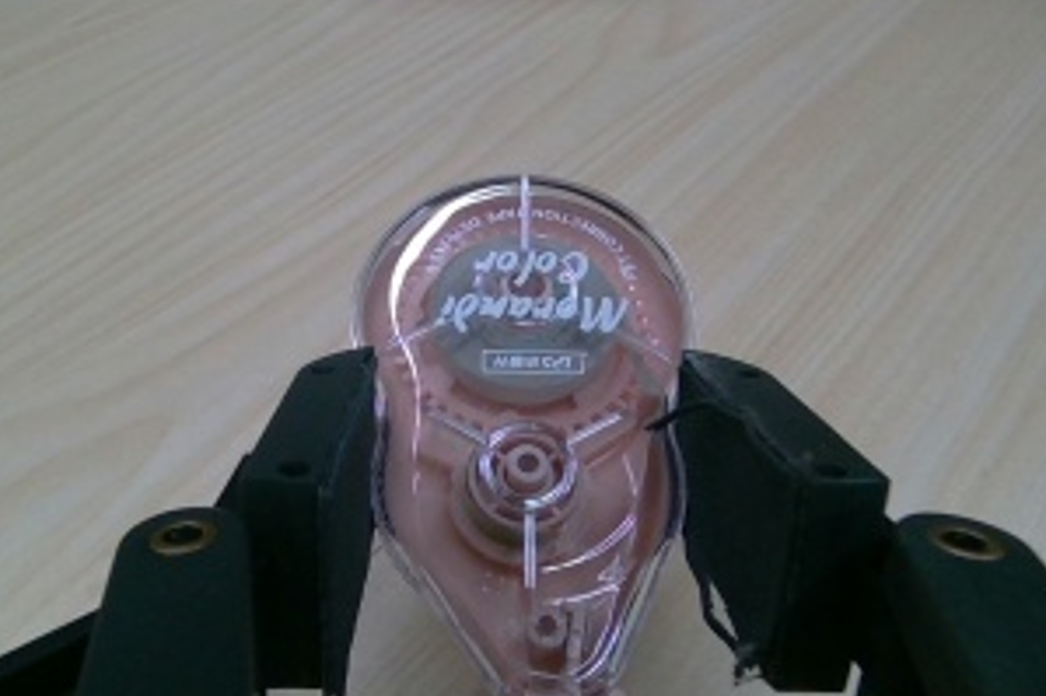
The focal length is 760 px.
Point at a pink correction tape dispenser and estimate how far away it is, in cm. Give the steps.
Pixel: (519, 292)
Edges: (381, 478), (681, 489)
Size in pixels = sqrt((681 - 381)^2 + (489 - 478)^2) = 300 px
Physical size ≈ 3.6 cm
Depth = focal length * physical size / size in pixels = 760 * 3.6 / 300 = 9.1 cm
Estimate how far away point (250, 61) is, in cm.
27.0
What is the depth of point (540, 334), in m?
0.09
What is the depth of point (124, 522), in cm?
15.6
